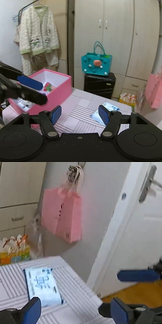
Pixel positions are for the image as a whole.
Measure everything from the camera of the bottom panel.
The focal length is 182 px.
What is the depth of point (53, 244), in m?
1.313
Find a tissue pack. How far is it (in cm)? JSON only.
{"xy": [43, 287], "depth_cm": 45.8}
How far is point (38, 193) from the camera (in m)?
1.294
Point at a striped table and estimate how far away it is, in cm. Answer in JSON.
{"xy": [4, 288], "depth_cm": 43.6}
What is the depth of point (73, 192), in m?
1.014
